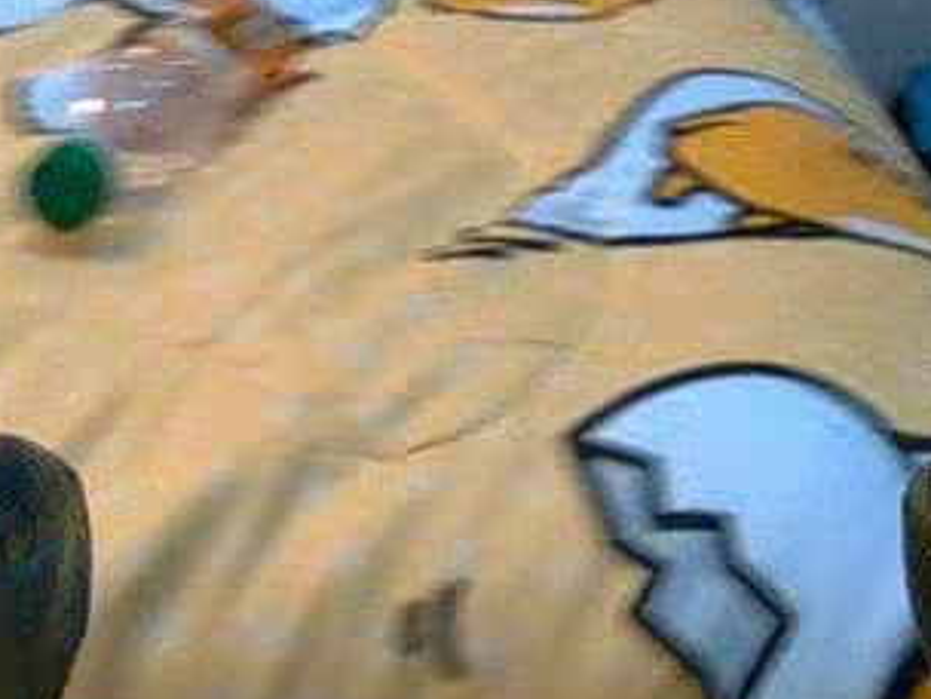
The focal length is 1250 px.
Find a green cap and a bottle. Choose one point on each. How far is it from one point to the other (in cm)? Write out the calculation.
Green cap: pixel (71, 185), depth ≈ 41.6 cm
Bottle: pixel (151, 108), depth ≈ 45.7 cm
Offset across the image ≈ 3.9 cm
Depth offset = 45.7 - 41.6 = 4.1 cm
Total distance = √(offset across the image² + depth offset²) = √(3.9² + 4.1²) = 5.7 cm
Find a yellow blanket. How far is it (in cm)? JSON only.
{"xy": [491, 415], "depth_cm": 35.4}
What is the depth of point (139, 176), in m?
0.465
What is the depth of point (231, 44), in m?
0.512
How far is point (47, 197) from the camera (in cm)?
41.6
